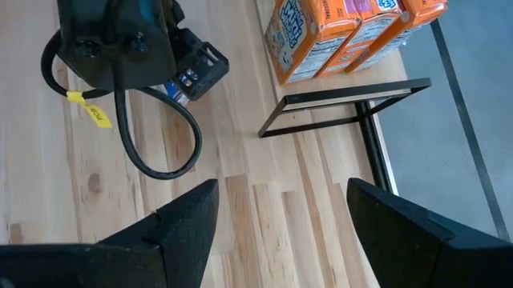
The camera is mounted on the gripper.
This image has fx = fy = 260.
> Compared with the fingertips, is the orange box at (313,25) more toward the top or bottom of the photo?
top
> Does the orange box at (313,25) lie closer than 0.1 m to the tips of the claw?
no
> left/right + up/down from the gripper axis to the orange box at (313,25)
right 0.034 m, up 0.074 m
